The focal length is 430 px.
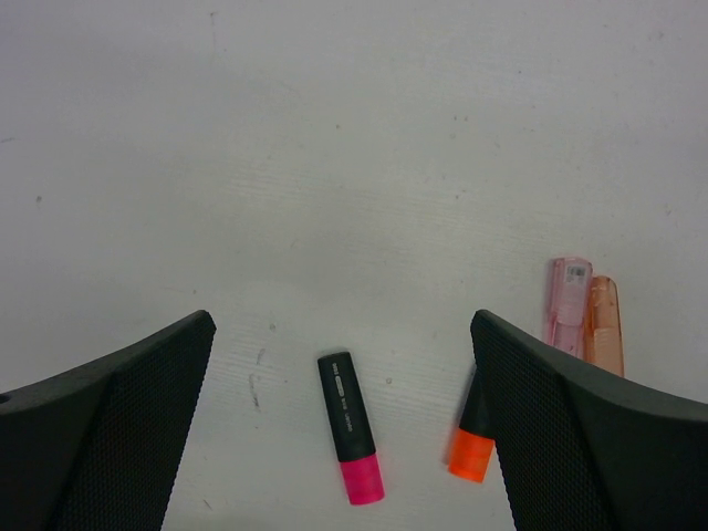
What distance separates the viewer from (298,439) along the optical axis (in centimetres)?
31.0

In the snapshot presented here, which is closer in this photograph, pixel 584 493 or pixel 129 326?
pixel 584 493

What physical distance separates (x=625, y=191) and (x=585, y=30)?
127 millimetres

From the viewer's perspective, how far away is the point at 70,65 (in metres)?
0.309

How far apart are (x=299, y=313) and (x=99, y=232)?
155 mm

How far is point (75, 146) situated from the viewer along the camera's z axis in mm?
308

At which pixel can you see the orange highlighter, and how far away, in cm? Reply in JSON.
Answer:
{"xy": [472, 448], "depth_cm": 29.9}

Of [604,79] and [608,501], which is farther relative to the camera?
[604,79]

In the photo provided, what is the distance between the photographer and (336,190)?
0.315 meters

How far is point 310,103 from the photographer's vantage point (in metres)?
0.315

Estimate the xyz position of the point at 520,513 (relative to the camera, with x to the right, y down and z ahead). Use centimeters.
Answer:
(4.0, 6.1, 10.7)

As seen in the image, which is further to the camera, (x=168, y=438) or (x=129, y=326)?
(x=129, y=326)

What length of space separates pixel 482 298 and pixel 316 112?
0.599ft

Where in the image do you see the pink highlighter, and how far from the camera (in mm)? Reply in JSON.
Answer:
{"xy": [351, 425], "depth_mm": 297}

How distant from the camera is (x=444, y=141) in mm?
318

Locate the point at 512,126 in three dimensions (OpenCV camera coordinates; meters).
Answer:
(0.113, -0.106, 0.321)

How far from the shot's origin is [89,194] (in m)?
0.308

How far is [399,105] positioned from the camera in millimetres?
318

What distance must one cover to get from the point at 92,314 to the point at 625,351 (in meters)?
0.392
